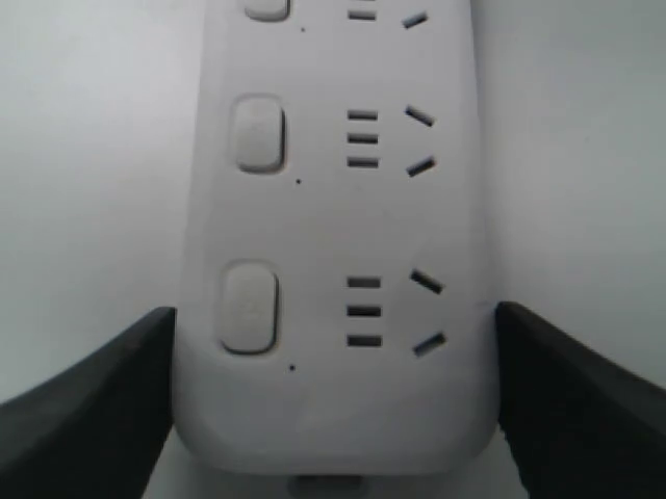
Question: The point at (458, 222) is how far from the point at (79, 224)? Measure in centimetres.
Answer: 9.8 cm.

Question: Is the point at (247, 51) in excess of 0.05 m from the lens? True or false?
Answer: True.

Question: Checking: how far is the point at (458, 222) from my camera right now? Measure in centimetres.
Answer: 11.4 cm.

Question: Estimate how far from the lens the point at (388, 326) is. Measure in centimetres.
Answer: 10.7 cm.

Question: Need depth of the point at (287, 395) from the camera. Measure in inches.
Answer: 4.0 in.

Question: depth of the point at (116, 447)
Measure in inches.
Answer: 3.4 in.

